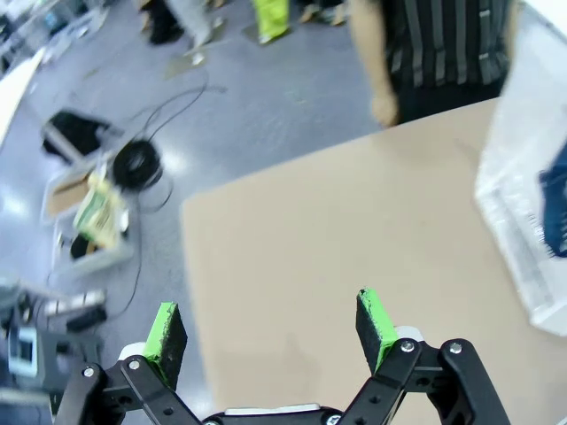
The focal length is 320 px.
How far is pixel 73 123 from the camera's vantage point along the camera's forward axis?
174.3 centimetres

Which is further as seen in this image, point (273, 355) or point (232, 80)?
point (232, 80)

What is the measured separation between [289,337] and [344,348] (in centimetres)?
7.9

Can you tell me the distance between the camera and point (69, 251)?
1.63m

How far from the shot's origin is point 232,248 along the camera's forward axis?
1.658 ft

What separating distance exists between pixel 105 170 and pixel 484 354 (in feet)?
6.89

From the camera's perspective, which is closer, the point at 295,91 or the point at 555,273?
the point at 555,273

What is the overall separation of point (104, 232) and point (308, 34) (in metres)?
1.84

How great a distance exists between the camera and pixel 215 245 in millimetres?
514

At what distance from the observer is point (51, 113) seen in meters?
2.45

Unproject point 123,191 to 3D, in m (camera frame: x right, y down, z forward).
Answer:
(-0.960, -0.152, 1.768)

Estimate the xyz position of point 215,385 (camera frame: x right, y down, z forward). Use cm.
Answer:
(-9.9, 24.9, 42.1)

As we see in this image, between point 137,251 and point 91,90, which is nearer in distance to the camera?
point 137,251

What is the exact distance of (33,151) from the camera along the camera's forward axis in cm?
228.6

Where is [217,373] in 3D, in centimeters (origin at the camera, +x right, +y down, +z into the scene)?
(-9.7, 23.1, 42.9)

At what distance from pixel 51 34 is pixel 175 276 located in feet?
14.07

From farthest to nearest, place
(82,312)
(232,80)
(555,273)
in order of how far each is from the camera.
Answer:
(232,80) > (82,312) > (555,273)

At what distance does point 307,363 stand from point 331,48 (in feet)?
6.65

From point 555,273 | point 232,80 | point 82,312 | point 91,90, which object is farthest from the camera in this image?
point 91,90

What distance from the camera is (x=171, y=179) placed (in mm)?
1721

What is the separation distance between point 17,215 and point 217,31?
7.371 feet

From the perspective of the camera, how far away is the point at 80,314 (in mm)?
1498

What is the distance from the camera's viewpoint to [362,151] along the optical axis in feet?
1.73
